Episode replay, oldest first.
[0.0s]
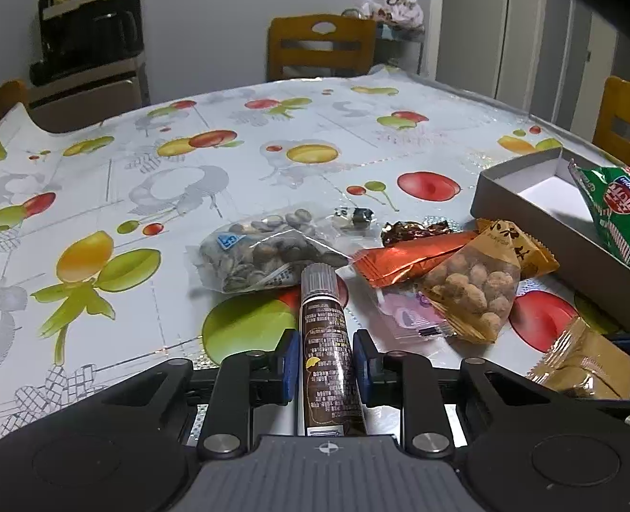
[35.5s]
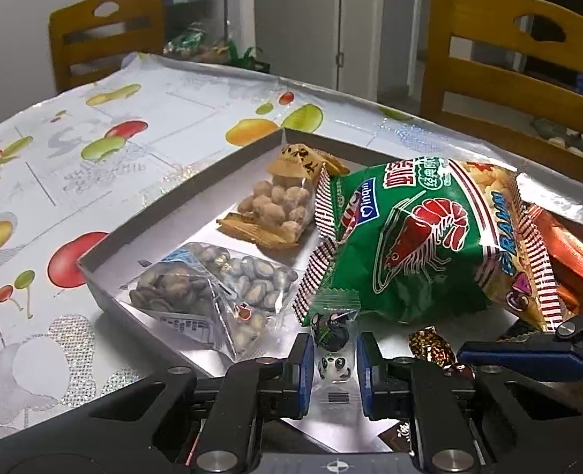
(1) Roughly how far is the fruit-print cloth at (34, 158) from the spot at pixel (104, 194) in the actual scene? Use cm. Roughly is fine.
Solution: about 18 cm
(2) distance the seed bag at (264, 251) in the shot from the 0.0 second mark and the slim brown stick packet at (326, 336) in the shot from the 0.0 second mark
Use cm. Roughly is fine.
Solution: about 7 cm
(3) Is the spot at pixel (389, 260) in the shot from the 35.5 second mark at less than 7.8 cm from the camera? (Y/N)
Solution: N
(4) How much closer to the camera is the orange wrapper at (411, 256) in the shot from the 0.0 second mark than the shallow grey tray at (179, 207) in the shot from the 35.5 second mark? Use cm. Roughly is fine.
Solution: 6 cm
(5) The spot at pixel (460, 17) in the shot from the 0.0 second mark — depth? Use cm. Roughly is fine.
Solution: about 206 cm
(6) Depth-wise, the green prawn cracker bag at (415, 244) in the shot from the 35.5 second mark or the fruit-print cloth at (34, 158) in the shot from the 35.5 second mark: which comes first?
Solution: the green prawn cracker bag
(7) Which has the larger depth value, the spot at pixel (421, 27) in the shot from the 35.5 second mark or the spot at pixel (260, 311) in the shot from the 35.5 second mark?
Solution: the spot at pixel (421, 27) in the shot from the 35.5 second mark
